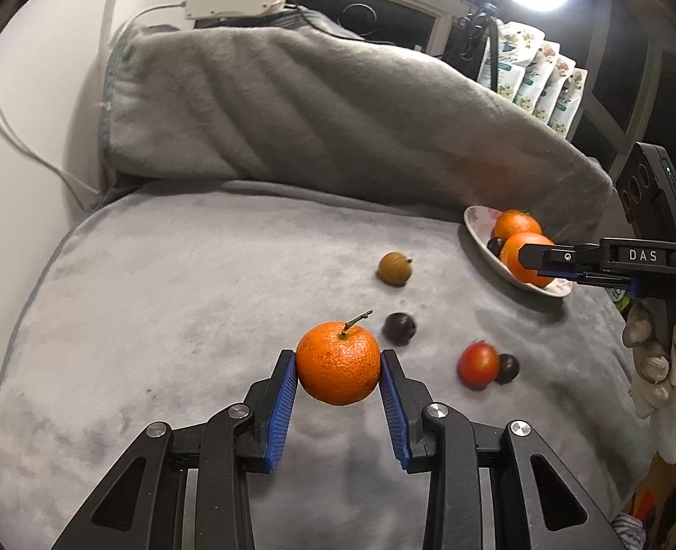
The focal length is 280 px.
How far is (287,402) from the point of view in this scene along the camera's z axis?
9.2 centimetres

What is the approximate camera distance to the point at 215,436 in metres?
0.06

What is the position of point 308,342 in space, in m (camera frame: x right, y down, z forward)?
(-0.012, 0.027, 0.110)

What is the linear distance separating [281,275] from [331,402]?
0.13 m

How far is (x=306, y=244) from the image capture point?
0.25 meters

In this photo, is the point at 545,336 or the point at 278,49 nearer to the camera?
the point at 278,49

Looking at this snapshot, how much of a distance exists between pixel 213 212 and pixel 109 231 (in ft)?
0.37

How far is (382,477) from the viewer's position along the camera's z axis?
0.394 feet

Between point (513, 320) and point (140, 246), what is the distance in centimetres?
36.0

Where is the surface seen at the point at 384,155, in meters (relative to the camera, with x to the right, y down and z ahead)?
(0.050, -0.131, 0.285)

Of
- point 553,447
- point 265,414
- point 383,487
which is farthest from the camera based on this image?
point 553,447

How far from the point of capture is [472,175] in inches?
12.31

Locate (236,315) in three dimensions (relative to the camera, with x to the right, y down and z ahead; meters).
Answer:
(-0.069, 0.027, 0.181)

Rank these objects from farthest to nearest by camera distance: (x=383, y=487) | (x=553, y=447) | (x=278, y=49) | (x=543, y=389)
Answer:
(x=278, y=49)
(x=543, y=389)
(x=553, y=447)
(x=383, y=487)

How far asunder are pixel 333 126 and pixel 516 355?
27.9 centimetres

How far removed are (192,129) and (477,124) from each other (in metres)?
0.32

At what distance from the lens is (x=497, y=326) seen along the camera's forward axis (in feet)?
0.75

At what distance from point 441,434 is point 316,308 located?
14.5cm

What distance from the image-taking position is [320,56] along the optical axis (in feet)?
0.68

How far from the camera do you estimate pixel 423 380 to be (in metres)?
0.17

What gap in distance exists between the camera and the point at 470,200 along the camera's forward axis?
0.34m

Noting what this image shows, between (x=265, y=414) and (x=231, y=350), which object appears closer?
(x=265, y=414)

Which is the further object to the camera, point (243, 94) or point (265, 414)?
point (243, 94)
